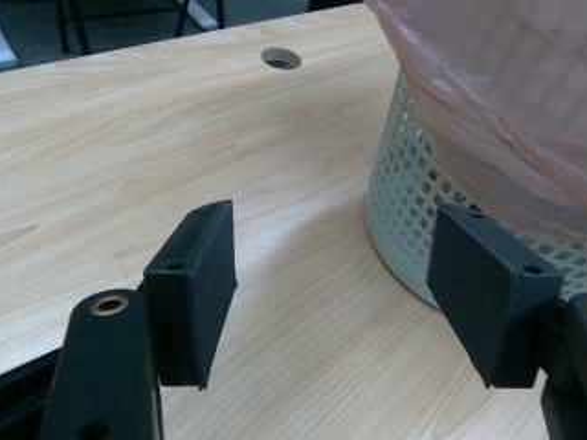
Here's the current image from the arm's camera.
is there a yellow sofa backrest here No.
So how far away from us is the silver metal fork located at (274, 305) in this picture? I can't find the silver metal fork in this picture.
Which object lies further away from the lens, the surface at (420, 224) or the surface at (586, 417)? the surface at (420, 224)
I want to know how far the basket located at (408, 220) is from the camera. About 0.270 m.
